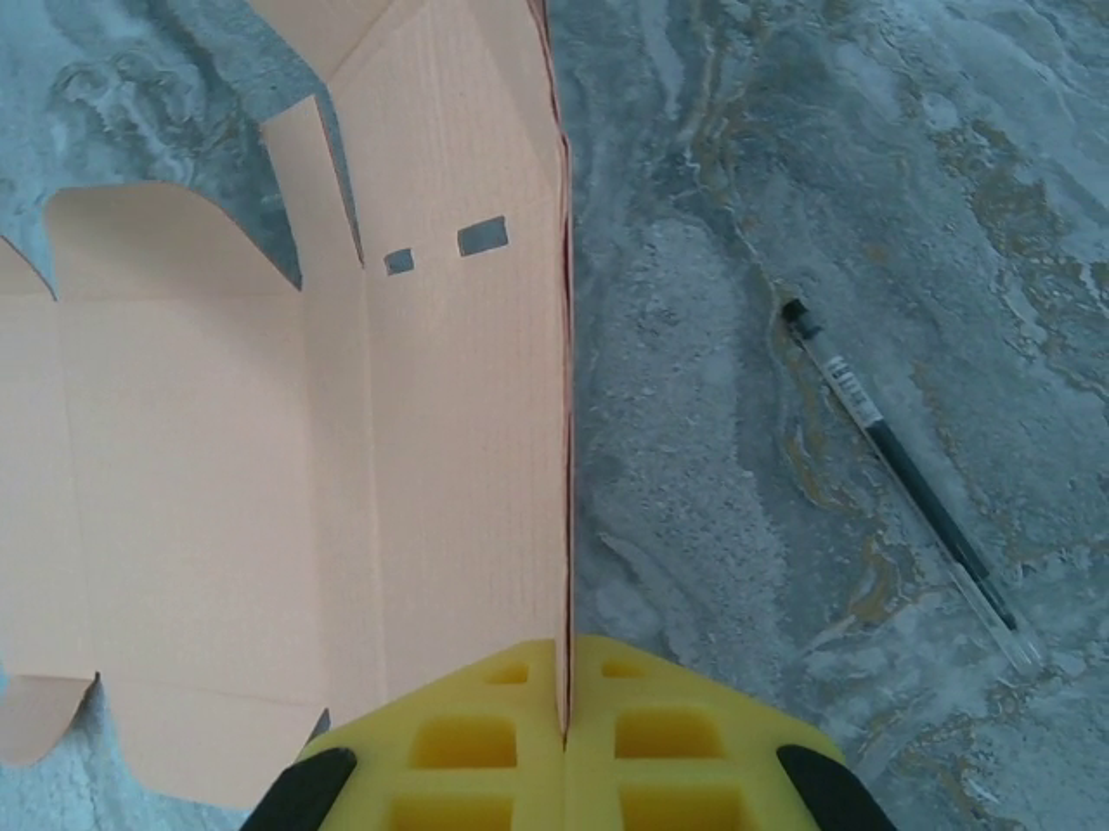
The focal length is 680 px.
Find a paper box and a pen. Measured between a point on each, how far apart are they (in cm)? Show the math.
Paper box: at (286, 501), depth ≈ 22.9 cm
Pen: at (1007, 624), depth ≈ 22.2 cm
Offset across the image ≈ 24.4 cm
Depth offset = 22.9 - 22.2 = 0.7 cm
Distance = √(offset across the image² + depth offset²) = √(24.4² + 0.7²) = 24.4 cm
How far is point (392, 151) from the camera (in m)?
0.16
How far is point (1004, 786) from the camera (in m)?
0.21
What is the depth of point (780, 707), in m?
0.23
